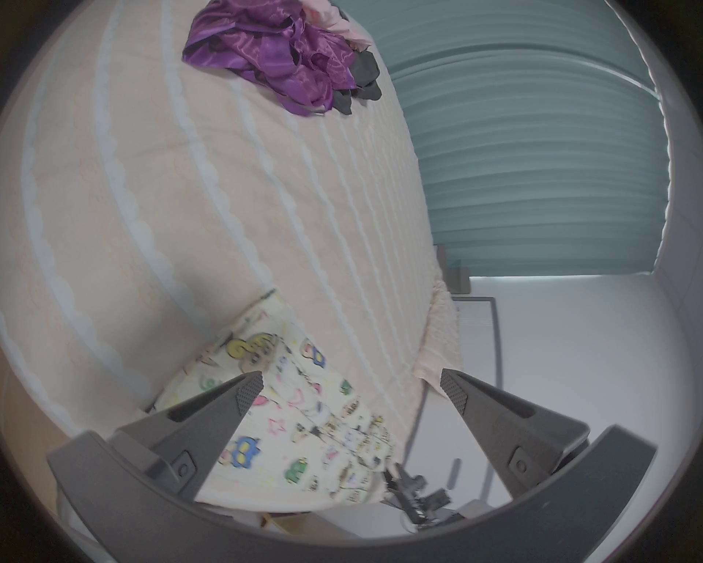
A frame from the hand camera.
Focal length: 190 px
Determine whether pixel x=266, y=422 is located at a distance greater than 0.08 m from the camera. (Y/N) Y
Determine whether pixel x=348, y=433 is located at a distance greater than 0.13 m from the camera. (Y/N) Y
Determine whether pixel x=497, y=305 is located at a distance greater than 0.54 m from the camera. (Y/N) Y
Determine whether pixel x=425, y=262 is located at a distance greater than 0.4 m from the camera. (Y/N) Y
